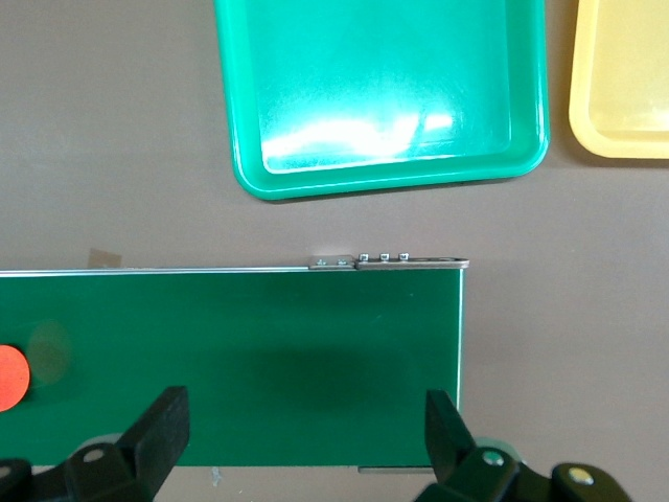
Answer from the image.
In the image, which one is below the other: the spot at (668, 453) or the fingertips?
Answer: The spot at (668, 453)
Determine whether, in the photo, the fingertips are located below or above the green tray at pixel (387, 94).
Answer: Below
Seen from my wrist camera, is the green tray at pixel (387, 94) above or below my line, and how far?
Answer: Up: 171 millimetres
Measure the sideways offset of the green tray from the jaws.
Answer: Right: 55 millimetres
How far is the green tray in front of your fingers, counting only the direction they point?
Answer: 195 millimetres
